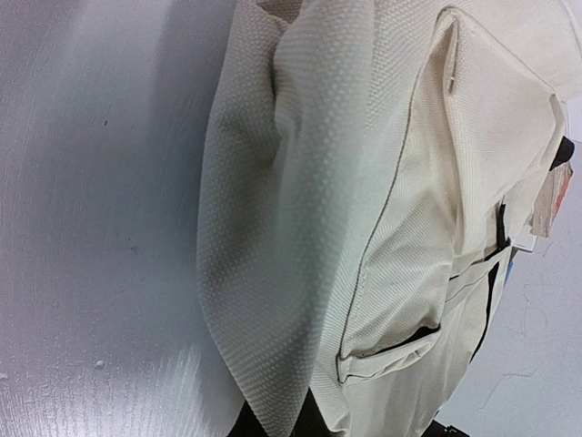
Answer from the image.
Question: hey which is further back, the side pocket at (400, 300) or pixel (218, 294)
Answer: The side pocket at (400, 300)

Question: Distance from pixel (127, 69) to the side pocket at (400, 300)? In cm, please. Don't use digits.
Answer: Fifteen centimetres

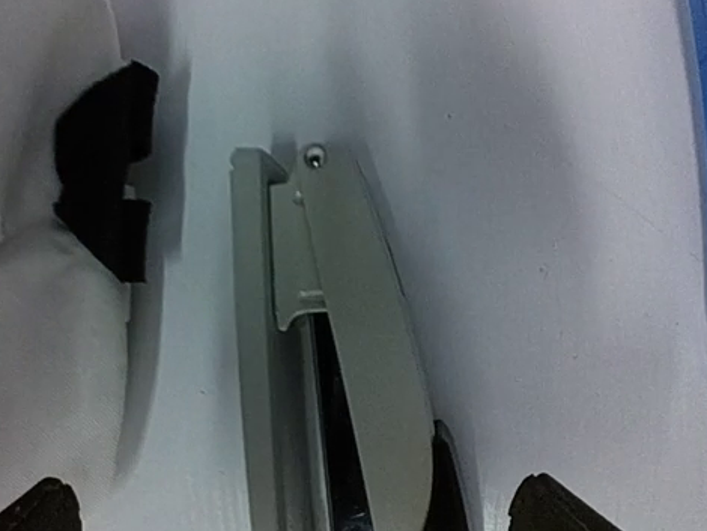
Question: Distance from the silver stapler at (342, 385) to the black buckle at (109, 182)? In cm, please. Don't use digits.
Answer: Nine centimetres

